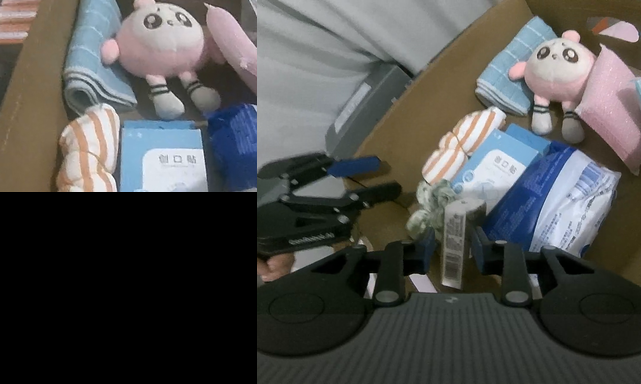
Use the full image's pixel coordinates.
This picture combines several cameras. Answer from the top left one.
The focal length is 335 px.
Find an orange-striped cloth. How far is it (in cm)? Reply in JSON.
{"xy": [89, 171], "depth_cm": 25.2}
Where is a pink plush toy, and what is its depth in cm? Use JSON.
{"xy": [169, 42], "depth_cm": 31.4}
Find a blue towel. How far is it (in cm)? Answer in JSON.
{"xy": [93, 47], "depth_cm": 32.2}
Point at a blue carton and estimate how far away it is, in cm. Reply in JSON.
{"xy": [162, 167], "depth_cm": 27.1}
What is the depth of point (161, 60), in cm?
32.1
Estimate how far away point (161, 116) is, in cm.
32.2
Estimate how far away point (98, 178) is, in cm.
25.0
